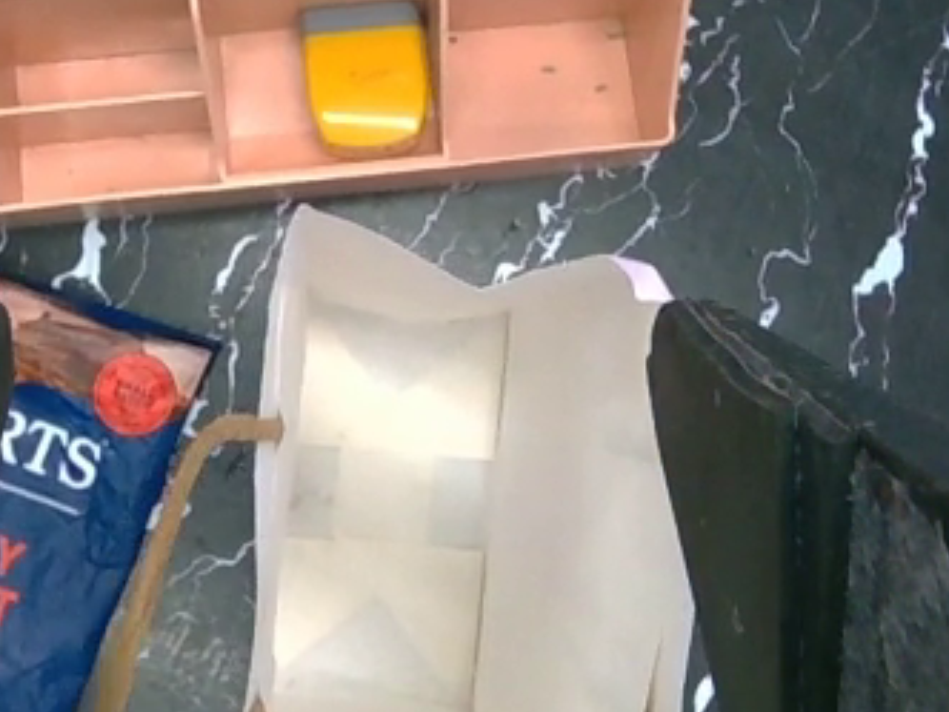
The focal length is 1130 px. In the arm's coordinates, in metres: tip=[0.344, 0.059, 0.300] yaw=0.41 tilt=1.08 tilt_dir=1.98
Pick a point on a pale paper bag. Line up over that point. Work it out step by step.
Pale paper bag: pixel (450, 639)
Where the gripper would land: (349, 386)
Gap right in the image ≈ 0.038 m
Gap up in the image ≈ -0.092 m
Image right, in the arm's axes = (cos(yaw), sin(yaw)) = (cos(0.41), sin(0.41)) = (0.917, 0.399)
Image up, in the arm's axes = (-sin(yaw), cos(yaw)) = (-0.399, 0.917)
Move = gap right · image right + gap up · image up = 0.038 · (0.917, 0.399) + (-0.092) · (-0.399, 0.917) = (0.072, -0.069) m
Goal = tip + move = (0.344, 0.059) + (0.072, -0.069) = (0.416, -0.010) m
Length of the move = √(0.072² + (-0.069)²) = 0.100 m
Lined up before the move (within 0.02 m)? 0.100 ≥ 0.02, so no
